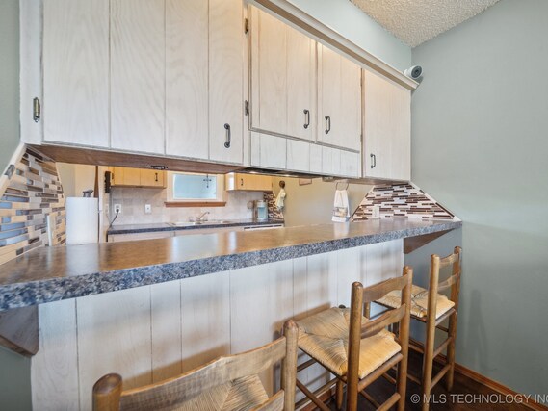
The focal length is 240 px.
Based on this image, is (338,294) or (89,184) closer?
(338,294)

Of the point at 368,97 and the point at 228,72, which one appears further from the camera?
the point at 368,97

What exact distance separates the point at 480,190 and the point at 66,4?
2.47 meters

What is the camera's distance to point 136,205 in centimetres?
332

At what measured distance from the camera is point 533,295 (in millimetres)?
1467

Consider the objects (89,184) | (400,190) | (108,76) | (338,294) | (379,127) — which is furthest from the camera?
(89,184)

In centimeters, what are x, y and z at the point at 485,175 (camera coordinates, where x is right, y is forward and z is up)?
(155, 169, 22)

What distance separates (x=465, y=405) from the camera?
146 centimetres

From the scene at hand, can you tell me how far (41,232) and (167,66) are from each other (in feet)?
2.69

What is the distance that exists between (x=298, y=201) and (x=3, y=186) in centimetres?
302

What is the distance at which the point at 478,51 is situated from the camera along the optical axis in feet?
5.70

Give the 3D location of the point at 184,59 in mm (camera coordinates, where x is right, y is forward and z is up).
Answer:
(-380, 1009, 623)

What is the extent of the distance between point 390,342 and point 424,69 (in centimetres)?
223

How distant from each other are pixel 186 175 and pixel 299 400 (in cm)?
319

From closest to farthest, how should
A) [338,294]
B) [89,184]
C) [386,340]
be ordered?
[386,340]
[338,294]
[89,184]

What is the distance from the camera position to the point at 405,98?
81.2 inches

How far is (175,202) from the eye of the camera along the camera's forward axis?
358 cm

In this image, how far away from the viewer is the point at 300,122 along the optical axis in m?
1.38

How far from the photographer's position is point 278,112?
4.23ft

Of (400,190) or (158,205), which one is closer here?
(400,190)

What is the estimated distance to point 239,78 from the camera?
1.15 m

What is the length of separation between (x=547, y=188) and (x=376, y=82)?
1290mm

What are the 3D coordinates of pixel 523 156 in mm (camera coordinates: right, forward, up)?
(1644, 1527, 324)
